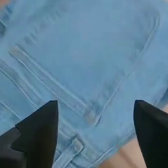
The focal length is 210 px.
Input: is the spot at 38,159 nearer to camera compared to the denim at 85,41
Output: Yep
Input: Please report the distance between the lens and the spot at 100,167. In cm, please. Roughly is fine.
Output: 29 cm
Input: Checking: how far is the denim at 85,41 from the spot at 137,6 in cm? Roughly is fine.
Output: 8 cm
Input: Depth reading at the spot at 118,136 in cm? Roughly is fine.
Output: 27 cm
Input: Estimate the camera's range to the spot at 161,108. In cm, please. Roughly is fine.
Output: 27 cm
